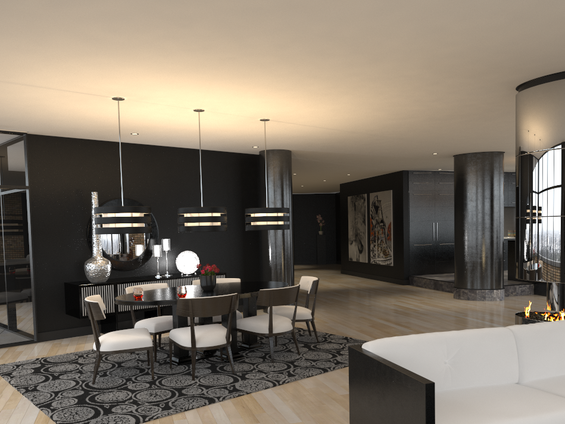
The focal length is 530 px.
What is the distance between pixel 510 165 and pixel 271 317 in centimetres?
876

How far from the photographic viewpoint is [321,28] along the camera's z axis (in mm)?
3560

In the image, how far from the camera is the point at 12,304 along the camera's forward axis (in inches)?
265

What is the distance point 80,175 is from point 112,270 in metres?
1.41

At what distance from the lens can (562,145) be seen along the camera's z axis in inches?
182

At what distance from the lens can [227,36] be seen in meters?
3.67

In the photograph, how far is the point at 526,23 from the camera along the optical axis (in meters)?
3.54

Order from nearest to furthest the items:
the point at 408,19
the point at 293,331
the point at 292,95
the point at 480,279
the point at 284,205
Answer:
the point at 408,19, the point at 292,95, the point at 293,331, the point at 284,205, the point at 480,279

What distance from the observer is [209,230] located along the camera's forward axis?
556 centimetres

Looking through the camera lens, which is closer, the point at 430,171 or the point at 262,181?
the point at 262,181

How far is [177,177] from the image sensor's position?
834 centimetres

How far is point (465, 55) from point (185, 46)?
2119 millimetres

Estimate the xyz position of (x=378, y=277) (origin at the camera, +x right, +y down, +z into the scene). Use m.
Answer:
(2.52, 1.73, 13.66)

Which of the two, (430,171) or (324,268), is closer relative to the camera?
(430,171)

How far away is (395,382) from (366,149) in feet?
22.7

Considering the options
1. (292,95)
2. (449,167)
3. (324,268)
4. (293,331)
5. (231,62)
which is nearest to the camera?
(231,62)

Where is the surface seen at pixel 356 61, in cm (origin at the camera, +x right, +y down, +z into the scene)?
(59, -118, 425)

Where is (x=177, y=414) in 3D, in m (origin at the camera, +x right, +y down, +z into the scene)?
(-0.83, 1.58, 4.01)

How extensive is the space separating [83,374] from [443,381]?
12.3ft

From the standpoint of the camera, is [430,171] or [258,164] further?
[430,171]

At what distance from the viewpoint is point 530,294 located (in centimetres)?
1024

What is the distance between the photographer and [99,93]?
507cm

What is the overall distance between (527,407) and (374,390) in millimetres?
763
